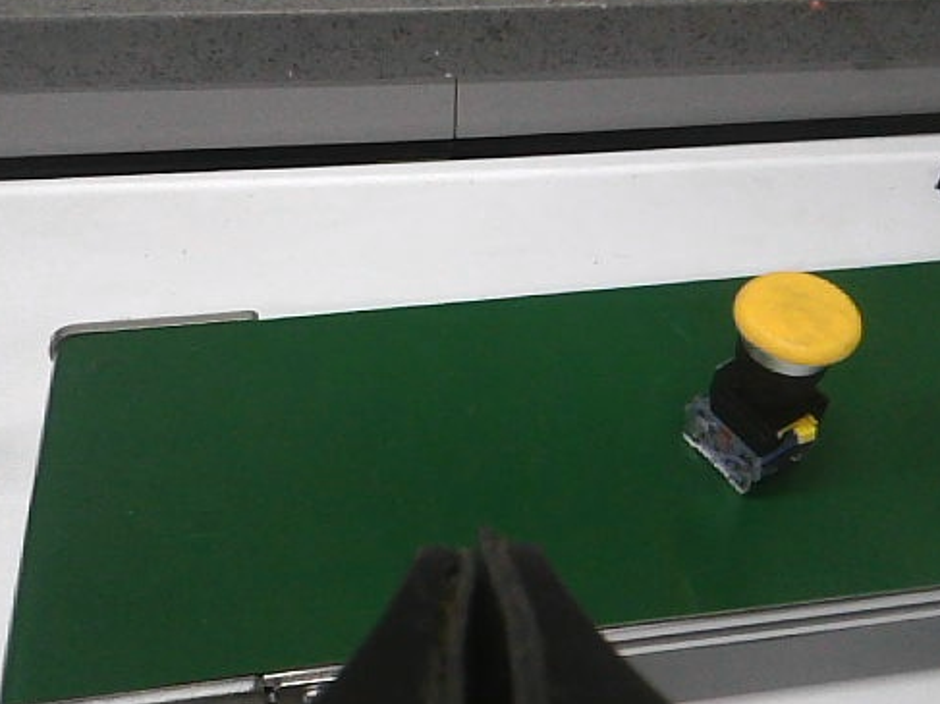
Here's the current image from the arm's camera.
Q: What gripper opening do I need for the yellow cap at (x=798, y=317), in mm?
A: I'd say 37 mm.
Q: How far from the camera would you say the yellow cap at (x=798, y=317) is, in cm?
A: Around 28.7 cm.
